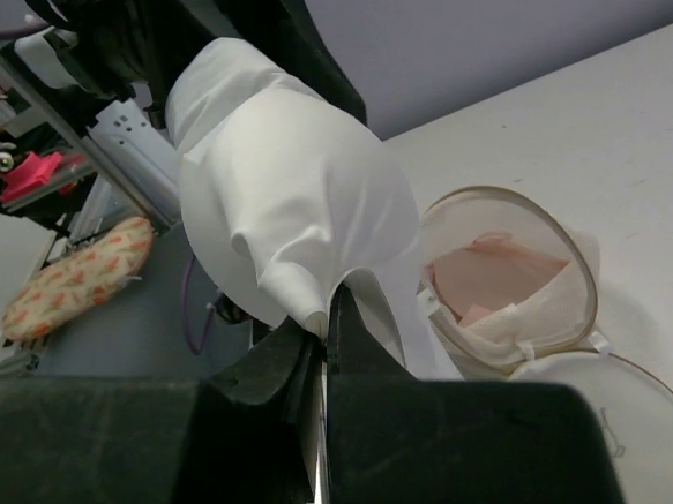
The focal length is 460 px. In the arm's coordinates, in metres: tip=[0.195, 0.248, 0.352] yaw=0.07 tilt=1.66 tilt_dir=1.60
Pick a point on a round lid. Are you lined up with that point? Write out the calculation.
Round lid: at (655, 437)
Going straight down, the gripper lands at: (329, 294)
Error right in the image ≈ 0.145 m
Error up in the image ≈ 0.058 m (measured in the arm's xy plane; from this camera angle, the point appears below the landing spot)
Image right, in the arm's axes = (cos(yaw), sin(yaw)) = (cos(0.07), sin(0.07)) = (0.998, 0.070)
Image up, in the arm's axes = (-sin(yaw), cos(yaw)) = (-0.070, 0.998)
Move = error right * image right + error up * image up = 0.145 * (0.998, 0.070) + 0.058 * (-0.070, 0.998) = (0.141, 0.068) m
Goal = tip + move = (0.195, 0.248) + (0.141, 0.068) = (0.336, 0.316) m
Distance to move = sqrt(0.141^2 + 0.068^2) = 0.157 m
Lined up (within 0.02 m)? 0.157 >= 0.02, so no
